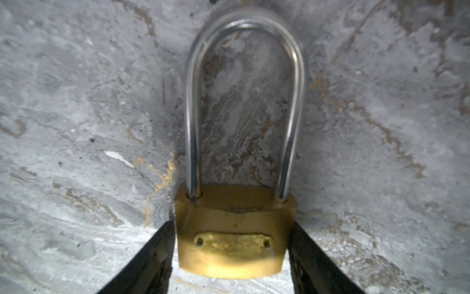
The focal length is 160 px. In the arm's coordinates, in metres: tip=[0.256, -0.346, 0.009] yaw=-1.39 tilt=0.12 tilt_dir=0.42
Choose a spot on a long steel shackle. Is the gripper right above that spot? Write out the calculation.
Long steel shackle: pixel (244, 27)
Going straight down, the gripper lands at: (229, 232)
Offset right in the image ≈ 0.005 m
Offset up in the image ≈ 0.095 m
Image right, in the arm's axes = (cos(yaw), sin(yaw)) = (cos(-1.39), sin(-1.39)) = (0.180, -0.984)
Image up, in the arm's axes = (-sin(yaw), cos(yaw)) = (0.984, 0.180)
Move = offset right × image right + offset up × image up = 0.005 × (0.180, -0.984) + 0.095 × (0.984, 0.180) = (0.094, 0.012) m
Goal = tip + move = (0.256, -0.346) + (0.094, 0.012) = (0.350, -0.334) m
Length of the move = √(0.094² + 0.012²) = 0.095 m
Lined up (within 0.02 m)? 0.095 ≥ 0.02, so no
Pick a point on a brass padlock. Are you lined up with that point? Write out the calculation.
Brass padlock: pixel (229, 244)
Going straight down, the gripper lands at: (229, 232)
Offset right in the image ≈ 0.000 m
Offset up in the image ≈ 0.008 m, ignoring height (the point only appears below the landing spot because of the viewpoint)
Image right, in the arm's axes = (cos(yaw), sin(yaw)) = (cos(-1.39), sin(-1.39)) = (0.180, -0.984)
Image up, in the arm's axes = (-sin(yaw), cos(yaw)) = (0.984, 0.180)
Move = offset right × image right + offset up × image up = 0.000 × (0.180, -0.984) + 0.008 × (0.984, 0.180) = (0.008, 0.001) m
Goal = tip + move = (0.256, -0.346) + (0.008, 0.001) = (0.264, -0.345) m
Length of the move = √(0.008² + 0.001²) = 0.008 m
Lined up (within 0.02 m)? 0.008 < 0.02, so yes
